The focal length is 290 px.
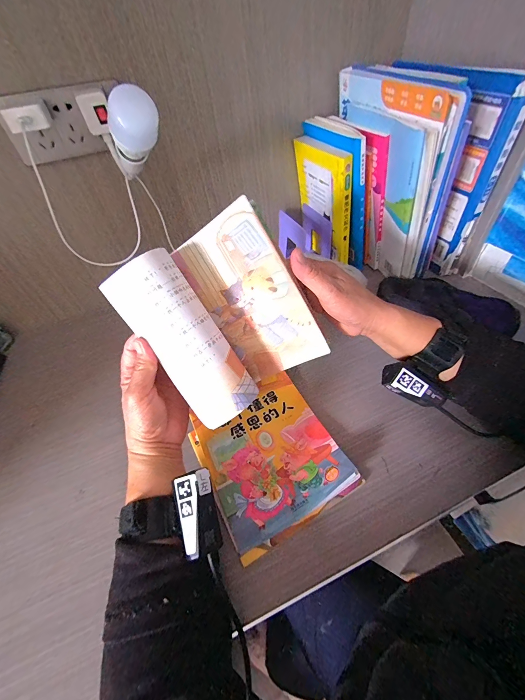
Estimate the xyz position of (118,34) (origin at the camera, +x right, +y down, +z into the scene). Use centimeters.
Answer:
(-18.7, -40.9, 37.3)

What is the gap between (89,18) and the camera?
355 mm

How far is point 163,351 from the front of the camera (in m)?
0.300

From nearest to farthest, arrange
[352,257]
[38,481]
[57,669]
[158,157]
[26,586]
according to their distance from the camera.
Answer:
[57,669], [26,586], [38,481], [158,157], [352,257]

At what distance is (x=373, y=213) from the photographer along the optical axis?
521mm

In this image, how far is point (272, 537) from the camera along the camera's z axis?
0.305m

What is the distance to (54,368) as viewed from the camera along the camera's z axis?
1.669 ft

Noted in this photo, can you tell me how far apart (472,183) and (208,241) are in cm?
42.3

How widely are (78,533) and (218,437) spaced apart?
0.187m

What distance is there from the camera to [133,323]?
297mm

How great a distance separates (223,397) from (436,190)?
43.4cm

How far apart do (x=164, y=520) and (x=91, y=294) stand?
0.483 meters

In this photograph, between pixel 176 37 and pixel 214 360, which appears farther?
pixel 176 37

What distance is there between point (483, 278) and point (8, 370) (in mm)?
894

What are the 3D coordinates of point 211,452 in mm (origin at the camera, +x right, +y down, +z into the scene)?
(-66, 132, 371)

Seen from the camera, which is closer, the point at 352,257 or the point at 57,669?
the point at 57,669

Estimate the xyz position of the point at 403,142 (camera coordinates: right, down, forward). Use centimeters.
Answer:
(19.2, -28.2, 39.1)

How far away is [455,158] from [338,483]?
46.0 centimetres

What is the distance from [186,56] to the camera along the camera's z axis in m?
0.412

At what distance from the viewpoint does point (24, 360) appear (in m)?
0.541

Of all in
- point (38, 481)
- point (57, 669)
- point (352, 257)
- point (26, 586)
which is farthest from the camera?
point (352, 257)

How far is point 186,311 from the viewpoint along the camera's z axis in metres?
0.298

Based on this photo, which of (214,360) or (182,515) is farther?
(214,360)
